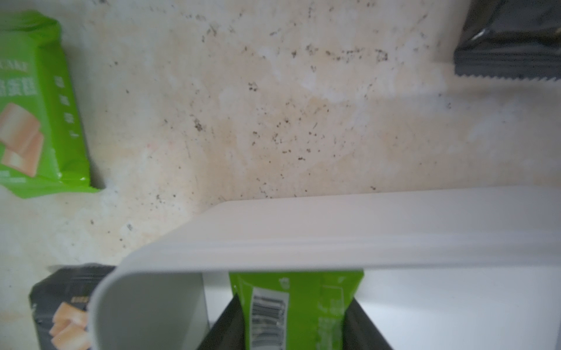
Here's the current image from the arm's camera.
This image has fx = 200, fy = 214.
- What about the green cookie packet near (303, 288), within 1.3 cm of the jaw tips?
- no
